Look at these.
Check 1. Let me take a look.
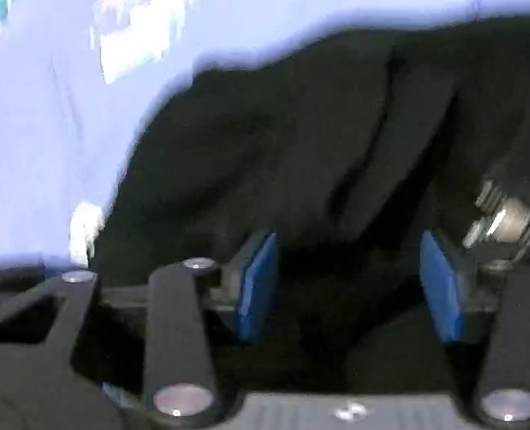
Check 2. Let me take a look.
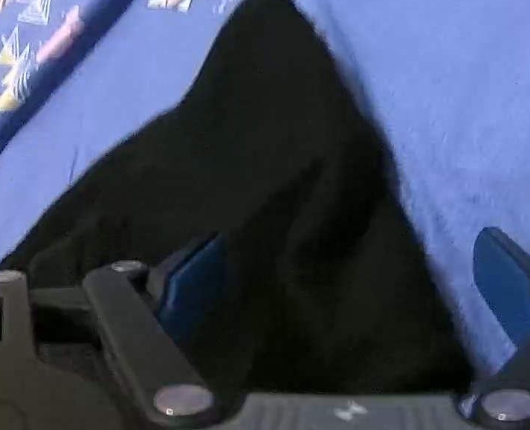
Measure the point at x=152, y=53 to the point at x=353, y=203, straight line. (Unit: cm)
My estimate is 28.1 centimeters.
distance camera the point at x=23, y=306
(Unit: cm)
The depth is 8.1 centimeters.
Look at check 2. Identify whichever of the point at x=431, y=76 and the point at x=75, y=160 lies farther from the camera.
The point at x=75, y=160 is the farther one.
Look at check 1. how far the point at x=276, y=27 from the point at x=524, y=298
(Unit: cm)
My estimate is 30.5 centimeters.
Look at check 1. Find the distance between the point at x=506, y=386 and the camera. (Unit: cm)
6.1 centimeters, roughly.
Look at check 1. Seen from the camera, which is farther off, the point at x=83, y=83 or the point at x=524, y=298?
I think the point at x=83, y=83.
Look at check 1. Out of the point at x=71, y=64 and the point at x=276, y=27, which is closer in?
Pretty sure it's the point at x=276, y=27.
